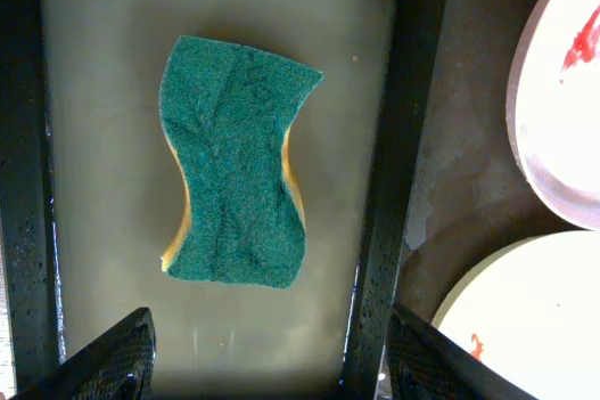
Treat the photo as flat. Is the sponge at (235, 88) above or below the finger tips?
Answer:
above
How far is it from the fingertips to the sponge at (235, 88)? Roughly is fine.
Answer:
about 11 cm
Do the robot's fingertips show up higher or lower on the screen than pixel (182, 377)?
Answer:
higher
